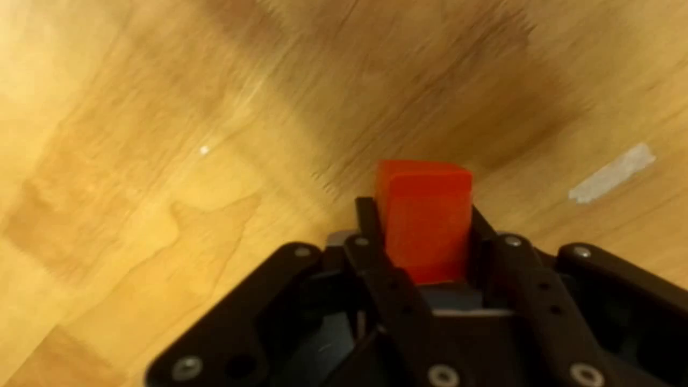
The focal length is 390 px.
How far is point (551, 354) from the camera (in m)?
0.073
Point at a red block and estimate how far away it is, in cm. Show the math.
Pixel: (430, 226)
Endpoints: (381, 222), (471, 222)
Size in pixels = 471 - 381 = 90 px
Real size: about 3.3 cm
Distance from the camera = focal length * real size / size in pixels = 390 * 3.3 / 90 = 14.3 cm
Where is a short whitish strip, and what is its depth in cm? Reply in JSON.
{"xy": [612, 173], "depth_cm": 20.0}
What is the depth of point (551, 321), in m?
0.084
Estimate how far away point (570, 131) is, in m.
0.195
